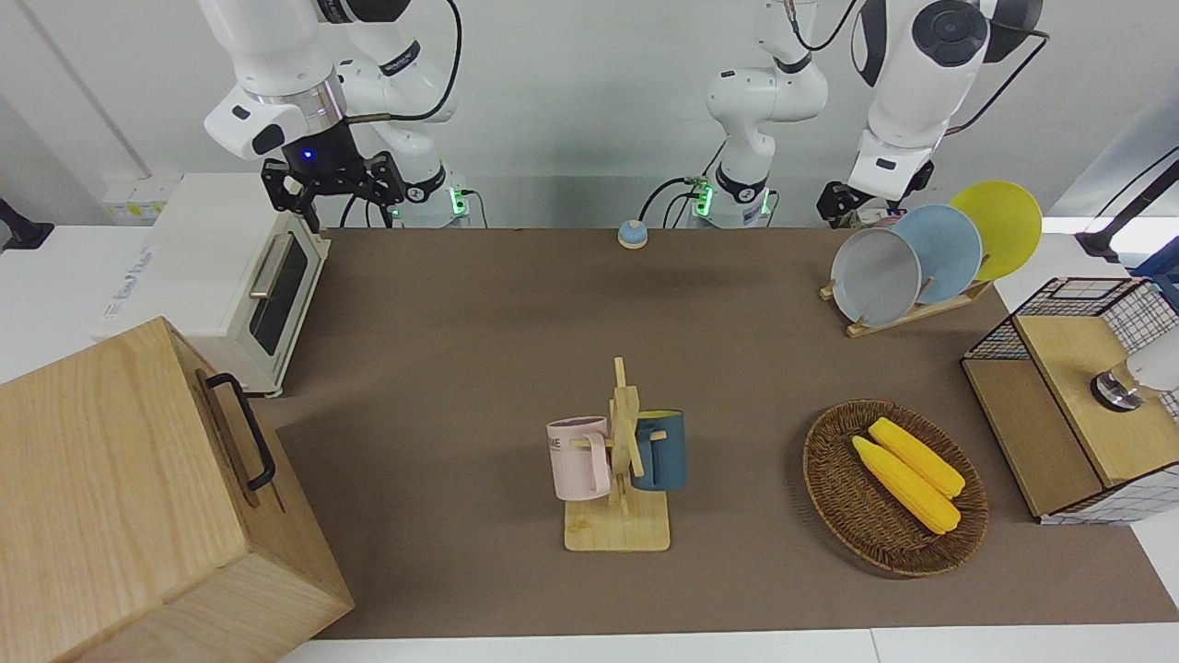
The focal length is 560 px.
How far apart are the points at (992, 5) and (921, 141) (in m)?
0.144
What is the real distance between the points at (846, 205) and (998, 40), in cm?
25.3
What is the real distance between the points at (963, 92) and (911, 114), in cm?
5.0
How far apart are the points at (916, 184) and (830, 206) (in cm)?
13.3
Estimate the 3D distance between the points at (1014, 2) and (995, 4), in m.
0.018
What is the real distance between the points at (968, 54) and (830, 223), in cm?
32.3
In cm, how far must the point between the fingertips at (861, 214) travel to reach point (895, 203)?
4.8
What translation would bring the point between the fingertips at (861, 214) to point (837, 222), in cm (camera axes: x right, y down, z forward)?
-4.6, 1.7, -2.1
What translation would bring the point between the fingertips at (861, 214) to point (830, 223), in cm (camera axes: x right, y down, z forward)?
-5.6, 1.8, -1.8
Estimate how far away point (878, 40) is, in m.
0.622
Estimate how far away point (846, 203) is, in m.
0.815
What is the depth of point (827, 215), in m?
0.820
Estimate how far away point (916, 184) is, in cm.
81.1
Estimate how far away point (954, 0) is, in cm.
56.0
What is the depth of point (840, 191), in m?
0.783
